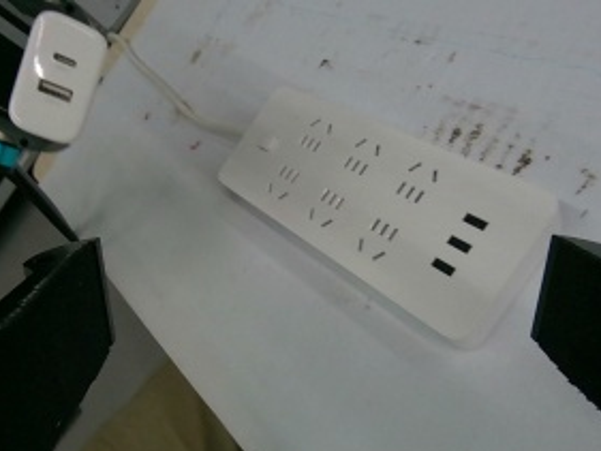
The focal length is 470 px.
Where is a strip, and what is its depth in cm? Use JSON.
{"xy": [390, 210], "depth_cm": 26.3}
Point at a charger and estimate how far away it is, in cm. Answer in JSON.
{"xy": [56, 75], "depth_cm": 18.5}
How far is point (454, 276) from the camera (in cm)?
23.2
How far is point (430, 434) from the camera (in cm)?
24.0
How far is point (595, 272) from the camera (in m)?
0.083
